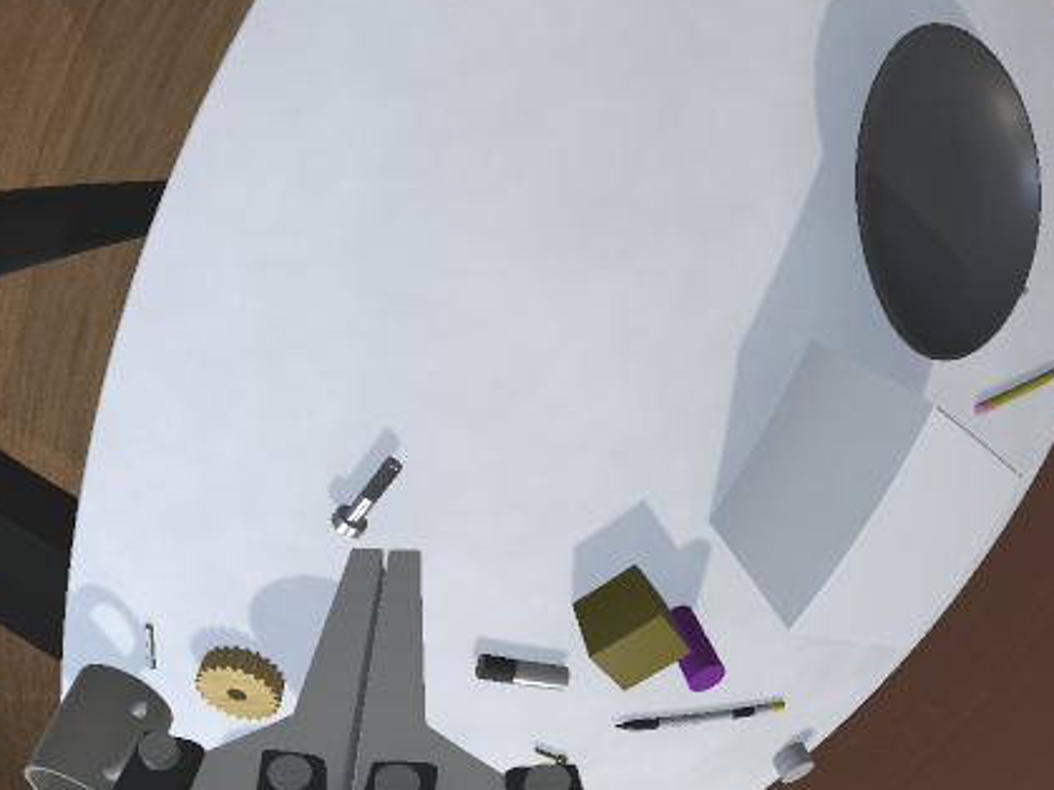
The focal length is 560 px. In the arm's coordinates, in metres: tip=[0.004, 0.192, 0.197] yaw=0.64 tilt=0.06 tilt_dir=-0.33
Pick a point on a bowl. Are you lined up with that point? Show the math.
Bowl: at (947, 192)
Where the gripper would land: (408, 364)
Offset right in the picture ~ 0.269 m
Offset up in the picture ~ 0.095 m
Picture right, in the arm's axes = (cos(yaw), sin(yaw)) = (cos(0.64), sin(0.64)) = (0.802, 0.597)
Picture up, in the arm's axes = (-sin(yaw), cos(yaw)) = (-0.597, 0.802)
Move = offset right * picture right + offset up * picture up = 0.269 * (0.802, 0.597) + 0.095 * (-0.597, 0.802) = (0.159, 0.237) m
New position = tip + move = (0.004, 0.192) + (0.159, 0.237) = (0.163, 0.429) m
Length of the move = sqrt(0.159**2 + 0.237**2) = 0.285 m
Lined up (within 0.02 m)? 0.285 >= 0.02, so no
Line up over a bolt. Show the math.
Bolt: at (350, 514)
Where the gripper would land: (408, 364)
Offset right in the picture ~ -0.025 m
Offset up in the picture ~ -0.064 m
Picture right, in the arm's axes = (cos(yaw), sin(yaw)) = (cos(0.64), sin(0.64)) = (0.802, 0.597)
Picture up, in the arm's axes = (-sin(yaw), cos(yaw)) = (-0.597, 0.802)
Move = offset right * picture right + offset up * picture up = -0.025 * (0.802, 0.597) + (-0.064) * (-0.597, 0.802) = (0.018, -0.066) m
New position = tip + move = (0.004, 0.192) + (0.018, -0.066) = (0.022, 0.126) m
Length of the move = sqrt(0.018**2 + (-0.066)**2) = 0.068 m
Lined up already (within 0.02 m)? 0.068 >= 0.02, so no
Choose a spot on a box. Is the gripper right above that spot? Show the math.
Box: at (861, 504)
Where the gripper would land: (408, 364)
Offset right in the picture ~ 0.167 m
Offset up in the picture ~ -0.029 m
Picture right, in the arm's axes = (cos(yaw), sin(yaw)) = (cos(0.64), sin(0.64)) = (0.802, 0.597)
Picture up, in the arm's axes = (-sin(yaw), cos(yaw)) = (-0.597, 0.802)
Move = offset right * picture right + offset up * picture up = 0.167 * (0.802, 0.597) + (-0.029) * (-0.597, 0.802) = (0.151, 0.076) m
New position = tip + move = (0.004, 0.192) + (0.151, 0.076) = (0.155, 0.268) m
Length of the move = sqrt(0.151**2 + 0.076**2) = 0.169 m
Lined up (within 0.02 m)? 0.169 >= 0.02, so no
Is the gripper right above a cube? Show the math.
Cube: at (630, 630)
Where the gripper would land: (408, 364)
Offset right in the picture ~ 0.098 m
Offset up in the picture ~ -0.114 m
Picture right, in the arm's axes = (cos(yaw), sin(yaw)) = (cos(0.64), sin(0.64)) = (0.802, 0.597)
Picture up, in the arm's axes = (-sin(yaw), cos(yaw)) = (-0.597, 0.802)
Move = offset right * picture right + offset up * picture up = 0.098 * (0.802, 0.597) + (-0.114) * (-0.597, 0.802) = (0.147, -0.033) m
New position = tip + move = (0.004, 0.192) + (0.147, -0.033) = (0.151, 0.159) m
Length of the move = sqrt(0.147**2 + (-0.033)**2) = 0.151 m
Lined up (within 0.02 m)? 0.151 >= 0.02, so no
